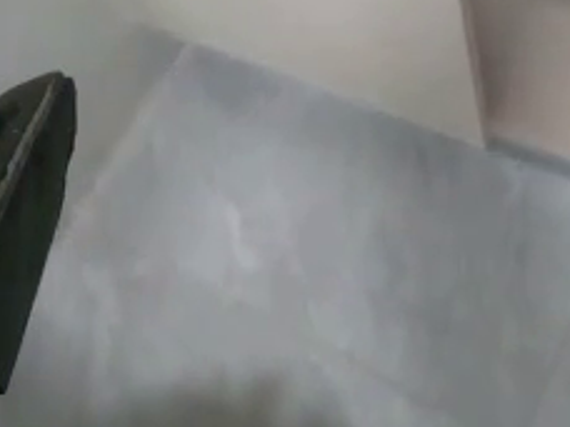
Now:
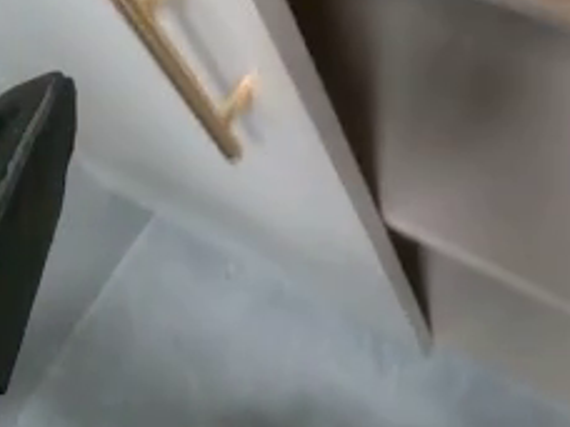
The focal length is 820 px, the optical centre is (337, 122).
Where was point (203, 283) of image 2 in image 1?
[241, 123]
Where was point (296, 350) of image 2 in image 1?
[343, 178]
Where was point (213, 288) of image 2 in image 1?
[251, 127]
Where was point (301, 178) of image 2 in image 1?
out of view
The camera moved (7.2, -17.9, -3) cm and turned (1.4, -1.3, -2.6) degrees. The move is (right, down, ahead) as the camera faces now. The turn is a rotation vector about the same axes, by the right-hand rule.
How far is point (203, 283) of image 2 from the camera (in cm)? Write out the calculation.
Same point in image 1: (241, 123)
Lens distortion: small
With the camera's turn undone = (241, 123) rotated by (-1.4, 1.3, 2.6) degrees = (259, 139)
Parallax in y = 139 − 283 = -144 px
Pixels from centre = 139 − 122 = 17 px
Depth = (focal length × move down − pixels from centre × move ahead) ÷ parallax = (820 × (-17.9) − 17 × (-3)) ÷ (-144) = (-14678 − (-51)) ÷ (-144) = -14627 ÷ (-144) = 101.6 cm
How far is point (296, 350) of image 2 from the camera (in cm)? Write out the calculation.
Same point in image 1: (343, 178)
Lens distortion: small
With the camera's turn undone = (343, 178) rotated by (-1.4, 1.3, 2.6) degrees = (359, 199)
Parallax in y = 199 − 350 = -151 px
Pixels from centre = 199 − 122 = 77 px
Depth = (focal length × move down − pixels from centre × move ahead) ÷ parallax = (820 × (-17.9) − 77 × (-3)) ÷ (-151) = (-14678 − (-231)) ÷ (-151) = -14447 ÷ (-151) = 95.7 cm
